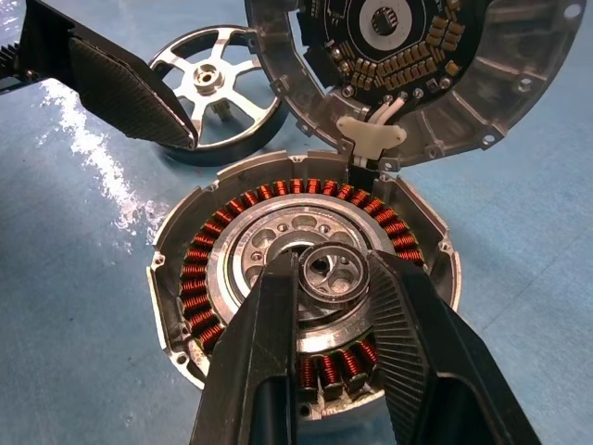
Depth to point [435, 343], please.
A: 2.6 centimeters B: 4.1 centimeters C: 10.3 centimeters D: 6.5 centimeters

D

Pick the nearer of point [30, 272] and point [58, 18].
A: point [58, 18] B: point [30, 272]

A

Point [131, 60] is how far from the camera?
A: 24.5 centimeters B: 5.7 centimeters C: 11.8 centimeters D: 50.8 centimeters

C

